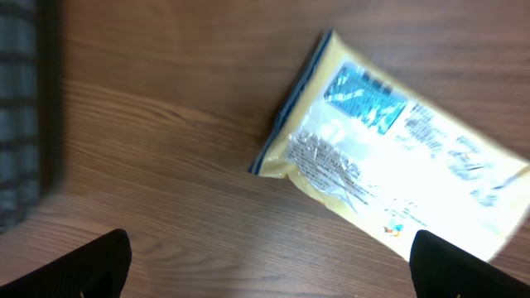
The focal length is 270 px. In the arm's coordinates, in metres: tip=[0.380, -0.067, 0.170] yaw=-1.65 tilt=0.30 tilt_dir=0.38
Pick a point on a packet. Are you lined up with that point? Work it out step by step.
Packet: at (379, 156)
Where the gripper would land: (287, 157)
Gap right in the image ≈ 0.077 m
Gap up in the image ≈ 0.004 m
Image right, in the arm's axes = (cos(yaw), sin(yaw)) = (cos(-1.65), sin(-1.65)) = (-0.079, -0.997)
Image up, in the arm's axes = (-sin(yaw), cos(yaw)) = (0.997, -0.079)
Move = gap right × image right + gap up × image up = 0.077 × (-0.079, -0.997) + 0.004 × (0.997, -0.079) = (-0.002, -0.077) m
Target = tip + move = (0.380, -0.067) + (-0.002, -0.077) = (0.378, -0.144) m
Length of the move = √((-0.002)² + (-0.077)²) = 0.077 m
Lined up (within 0.02 m)? 0.077 ≥ 0.02, so no
